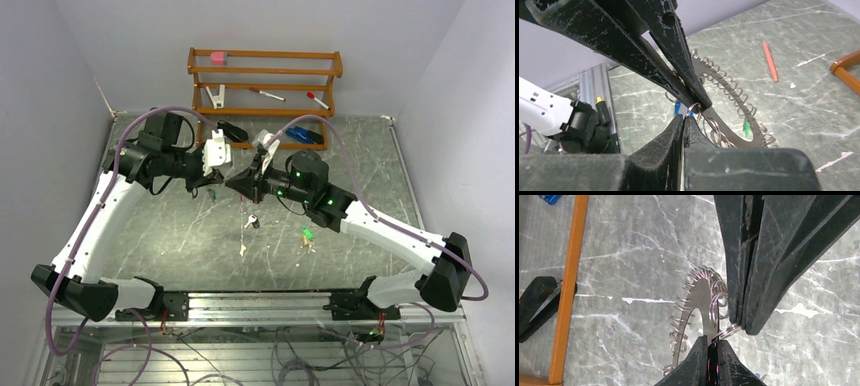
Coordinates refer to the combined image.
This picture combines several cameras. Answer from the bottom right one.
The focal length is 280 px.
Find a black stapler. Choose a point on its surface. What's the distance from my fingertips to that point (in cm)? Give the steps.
Where the fingertips would meet: at (719, 344), depth ≈ 14.9 cm
Black stapler: at (529, 308), depth ≈ 46.8 cm
Forward = object depth - fingertip depth = 46.8 - 14.9 = 31.9 cm
Right of the fingertips ≈ -31.9 cm
Down from the fingertips ≈ -2.1 cm
Distance = √(forward² + right² + down²) = √(31.9² + (-31.9)² + (-2.1)²) = 45.2 cm
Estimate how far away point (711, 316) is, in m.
0.153
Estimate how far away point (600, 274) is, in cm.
50.5
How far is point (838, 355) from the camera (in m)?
0.408
